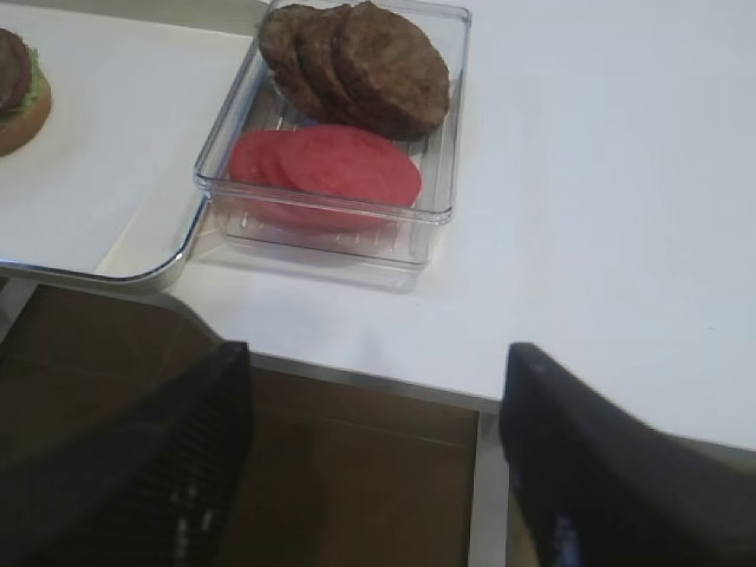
**Question:** how far ahead along the gripper direction is the brown patty located at (x=390, y=65)
**Answer:** 281 millimeters

